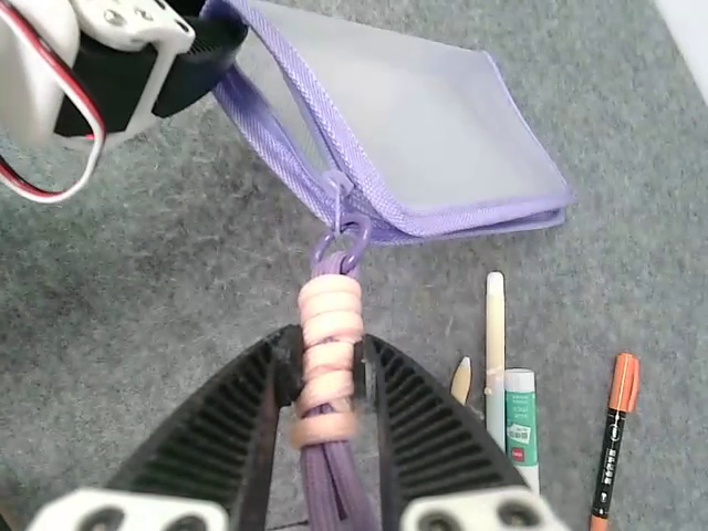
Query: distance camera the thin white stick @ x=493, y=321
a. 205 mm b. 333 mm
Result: b
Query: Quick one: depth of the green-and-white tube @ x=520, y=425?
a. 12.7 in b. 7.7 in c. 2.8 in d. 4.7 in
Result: a
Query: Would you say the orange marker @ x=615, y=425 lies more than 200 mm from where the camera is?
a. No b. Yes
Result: b
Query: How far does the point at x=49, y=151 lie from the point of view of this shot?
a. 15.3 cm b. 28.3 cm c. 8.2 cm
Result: b
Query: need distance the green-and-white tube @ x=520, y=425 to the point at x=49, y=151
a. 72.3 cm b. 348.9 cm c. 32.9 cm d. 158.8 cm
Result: c
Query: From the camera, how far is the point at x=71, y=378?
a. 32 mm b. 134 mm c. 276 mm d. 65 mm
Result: c
